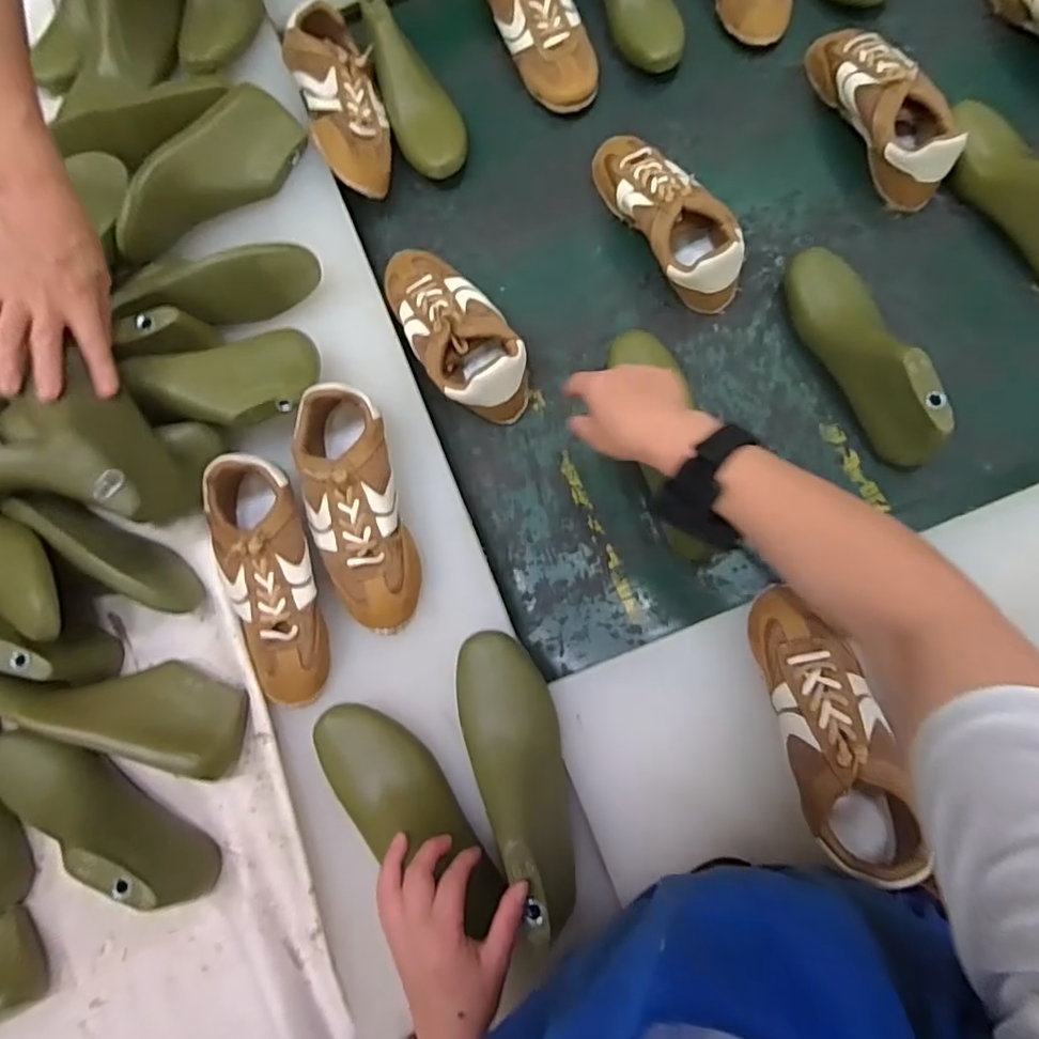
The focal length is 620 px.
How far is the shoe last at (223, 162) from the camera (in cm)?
65.6
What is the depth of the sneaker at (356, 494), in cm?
58.0
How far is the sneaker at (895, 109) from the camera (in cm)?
65.5
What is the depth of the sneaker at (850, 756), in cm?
48.4
